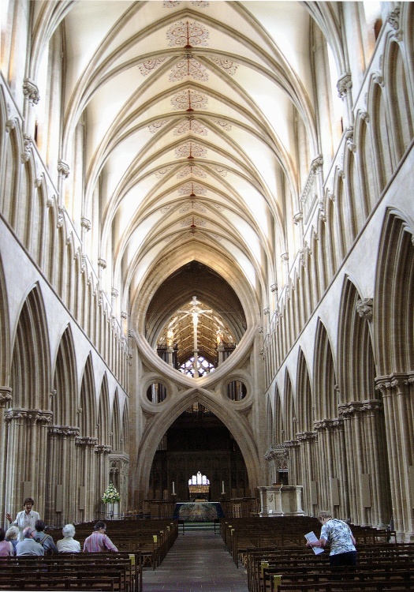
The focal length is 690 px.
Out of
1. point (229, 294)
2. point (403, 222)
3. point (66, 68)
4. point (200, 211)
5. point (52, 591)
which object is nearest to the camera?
point (52, 591)

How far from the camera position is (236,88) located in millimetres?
26641

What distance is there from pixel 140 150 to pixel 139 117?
107 inches

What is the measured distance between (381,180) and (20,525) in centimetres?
1025

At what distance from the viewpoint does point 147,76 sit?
26.4 meters

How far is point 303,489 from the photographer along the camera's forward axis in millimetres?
27516

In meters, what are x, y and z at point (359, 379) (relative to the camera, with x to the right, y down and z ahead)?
(4.29, 2.34, 19.53)

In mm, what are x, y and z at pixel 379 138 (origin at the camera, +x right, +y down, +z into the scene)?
(3937, -3586, 15797)

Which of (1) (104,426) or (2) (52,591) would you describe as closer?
(2) (52,591)

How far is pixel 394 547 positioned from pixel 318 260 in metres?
12.8

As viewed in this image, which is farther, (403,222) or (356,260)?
(356,260)

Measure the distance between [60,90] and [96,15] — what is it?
8.63 feet

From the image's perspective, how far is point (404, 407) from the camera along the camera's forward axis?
14.9 metres

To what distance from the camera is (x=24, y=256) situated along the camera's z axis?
690 inches

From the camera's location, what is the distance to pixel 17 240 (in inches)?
661

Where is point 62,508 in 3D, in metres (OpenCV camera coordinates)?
(-4.69, 6.91, 22.52)

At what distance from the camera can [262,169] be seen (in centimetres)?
3098

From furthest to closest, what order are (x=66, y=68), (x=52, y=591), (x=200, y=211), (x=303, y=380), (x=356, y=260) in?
(x=200, y=211), (x=303, y=380), (x=66, y=68), (x=356, y=260), (x=52, y=591)

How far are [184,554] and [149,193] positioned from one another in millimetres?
19285

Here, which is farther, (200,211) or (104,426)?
(200,211)

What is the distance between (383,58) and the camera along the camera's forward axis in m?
14.7

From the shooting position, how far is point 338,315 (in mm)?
19891

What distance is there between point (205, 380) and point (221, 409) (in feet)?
6.32
